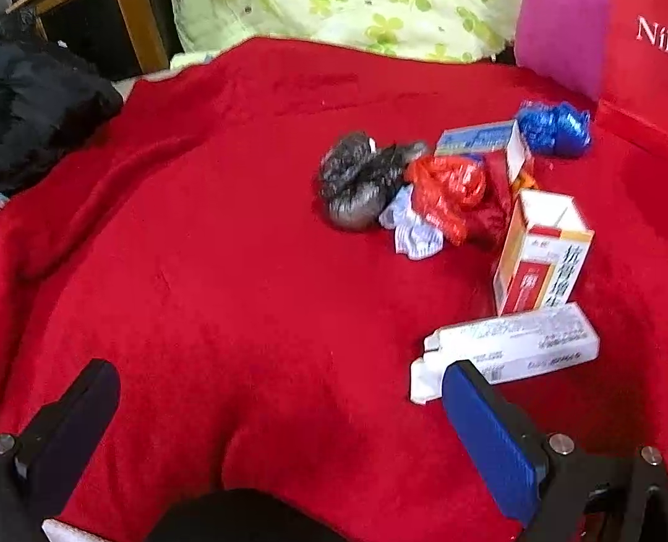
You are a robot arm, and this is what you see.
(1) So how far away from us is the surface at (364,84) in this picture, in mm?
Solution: ~624 mm
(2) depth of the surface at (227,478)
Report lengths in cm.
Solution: ~23.0 cm
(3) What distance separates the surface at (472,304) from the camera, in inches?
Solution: ~11.0 in
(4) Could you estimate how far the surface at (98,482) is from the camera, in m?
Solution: ~0.216 m
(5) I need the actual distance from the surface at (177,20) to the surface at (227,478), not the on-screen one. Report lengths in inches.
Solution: ~45.9 in
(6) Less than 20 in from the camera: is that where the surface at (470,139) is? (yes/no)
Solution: Yes
